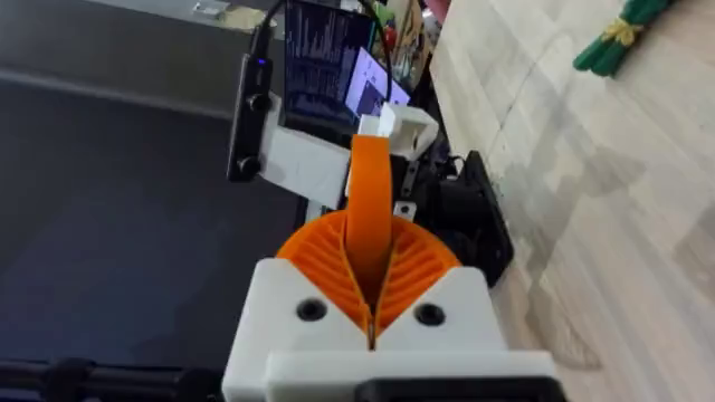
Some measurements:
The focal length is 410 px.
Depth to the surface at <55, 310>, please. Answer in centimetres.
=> 113.2cm
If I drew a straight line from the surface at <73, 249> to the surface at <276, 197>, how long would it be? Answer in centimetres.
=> 64.7cm
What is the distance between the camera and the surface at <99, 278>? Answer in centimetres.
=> 120.8cm
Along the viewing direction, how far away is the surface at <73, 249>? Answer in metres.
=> 1.236m
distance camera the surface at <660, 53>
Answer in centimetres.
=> 28.8cm
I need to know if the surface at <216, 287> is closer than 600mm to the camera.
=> Nope
